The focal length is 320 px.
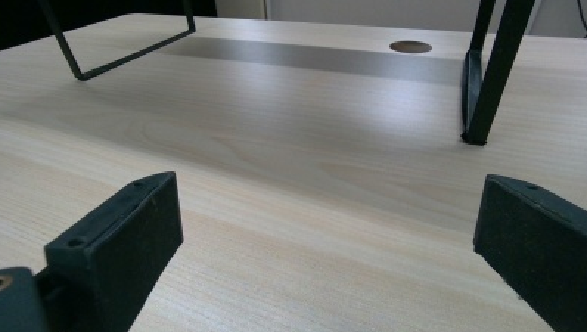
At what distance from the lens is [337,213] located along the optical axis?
18.8 centimetres

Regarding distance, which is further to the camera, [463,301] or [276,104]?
[276,104]

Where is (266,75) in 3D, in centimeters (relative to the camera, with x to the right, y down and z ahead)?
(-3.0, -10.0, 35.7)

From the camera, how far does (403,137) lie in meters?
0.247

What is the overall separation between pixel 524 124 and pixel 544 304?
9.32 inches

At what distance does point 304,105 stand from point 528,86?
228 millimetres

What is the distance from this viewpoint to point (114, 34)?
21.09 inches

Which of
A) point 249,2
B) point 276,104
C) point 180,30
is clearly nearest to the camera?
point 276,104

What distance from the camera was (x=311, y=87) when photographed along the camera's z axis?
0.329 m

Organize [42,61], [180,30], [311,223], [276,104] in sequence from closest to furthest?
[311,223] → [276,104] → [42,61] → [180,30]

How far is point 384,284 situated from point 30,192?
0.233 metres

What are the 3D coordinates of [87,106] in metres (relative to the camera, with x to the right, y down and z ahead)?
(-0.204, -0.059, 0.318)

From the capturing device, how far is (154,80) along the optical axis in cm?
36.5

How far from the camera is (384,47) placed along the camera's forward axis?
1.368ft

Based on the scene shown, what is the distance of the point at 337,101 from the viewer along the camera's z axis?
0.302 m

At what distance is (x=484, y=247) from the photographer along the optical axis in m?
0.089

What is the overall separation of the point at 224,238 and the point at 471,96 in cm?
23.4

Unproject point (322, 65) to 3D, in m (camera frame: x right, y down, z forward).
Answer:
(0.034, -0.118, 0.376)

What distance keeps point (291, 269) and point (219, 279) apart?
3.6cm

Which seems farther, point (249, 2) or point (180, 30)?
point (249, 2)

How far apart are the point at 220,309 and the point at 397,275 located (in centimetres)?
8.5

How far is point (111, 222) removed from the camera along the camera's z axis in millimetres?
65

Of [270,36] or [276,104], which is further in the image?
[270,36]
